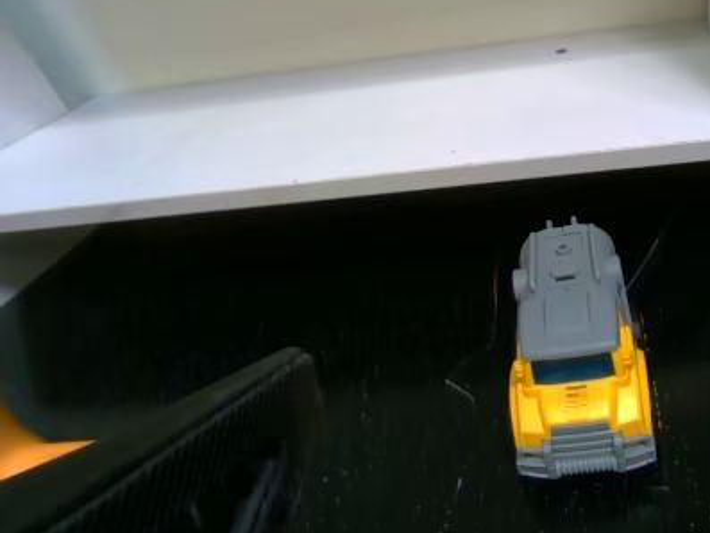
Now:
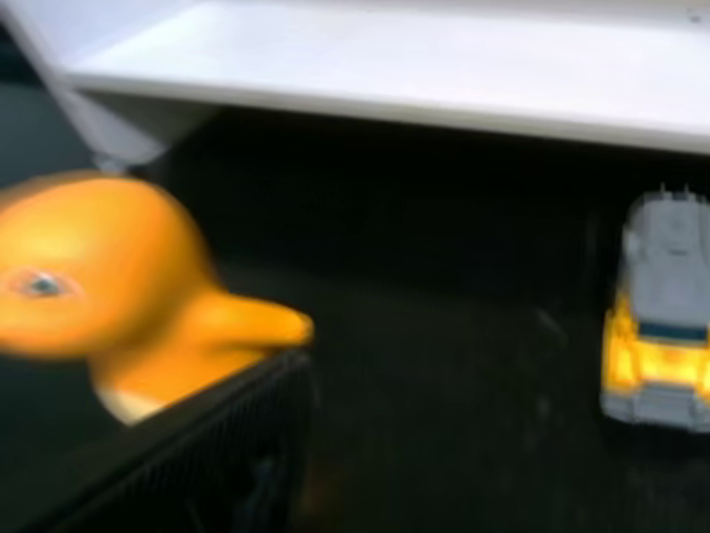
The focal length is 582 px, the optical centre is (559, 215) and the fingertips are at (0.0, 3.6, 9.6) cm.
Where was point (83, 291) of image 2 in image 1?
out of view
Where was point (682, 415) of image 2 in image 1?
[604, 456]
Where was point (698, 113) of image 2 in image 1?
[568, 134]
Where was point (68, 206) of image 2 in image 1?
out of view
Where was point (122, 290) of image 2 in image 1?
out of view
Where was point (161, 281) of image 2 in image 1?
out of view
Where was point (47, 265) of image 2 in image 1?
out of view
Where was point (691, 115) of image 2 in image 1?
[560, 137]
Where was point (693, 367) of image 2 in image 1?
[602, 399]
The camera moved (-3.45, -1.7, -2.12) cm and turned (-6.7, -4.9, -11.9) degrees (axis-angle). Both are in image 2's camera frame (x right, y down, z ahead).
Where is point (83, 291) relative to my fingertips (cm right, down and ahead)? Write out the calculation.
Same point in image 1: out of view, so can't triangulate
Depth ≈ 19.2 cm
Right of the camera ≈ -15.9 cm
Down from the camera ≈ 2.5 cm
From the fingertips = (right, down, depth) - fingertips = (-15.9, 2.5, 19.2) - (0.0, 3.6, 9.6) = (-15.9, -1.1, 9.6) cm
Between the fingers? no
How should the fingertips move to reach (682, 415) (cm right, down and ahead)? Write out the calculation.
Same point in image 1: (604, 456)
Lens distortion: small
With the camera's turn undone = (604, 456) rotated by (6.7, 4.9, 11.9) degrees = (609, 390)
Parallax in x = 609 - 682 = -73 px
Pixels from centre = 609 - 559 = 50 px
Depth = (focal length * move right - pixels from centre * move ahead) / parallax = (582 * (-3.45) - 50 * (-2.12)) / (-73) = (-2007.9 - (-106)) / (-73) = -1901.9 / (-73) = 26.1 cm
Right of the camera = (x - centre x) * depth / focal length = (682 - 559) * 26.1 / 582 = 5.5 cm
Down from the camera = (y - centre y) * depth / focal length = (415 - 215) * 26.1 / 582 = 9.0 cm
From the fingertips = (right, down, depth) - fingertips = (5.5, 9.0, 26.1) - (0.0, 3.6, 9.6) = (5.5, 5.4, 16.5) cm
Between the fingers? no
